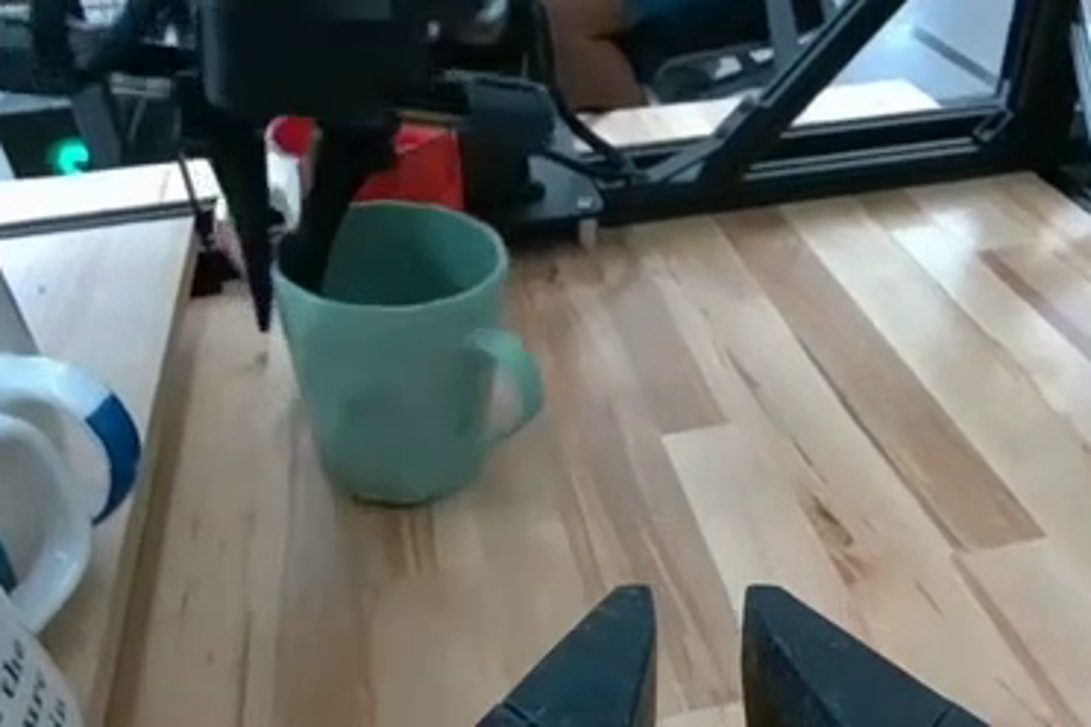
The true length of the green mug at column 403, row 353, not its pixel size, is 12.3 cm.
A gripper closing on the green mug at column 403, row 353 needs an opening of about 8.3 cm.
The camera is separated from the green mug at column 403, row 353 by 34.8 cm.
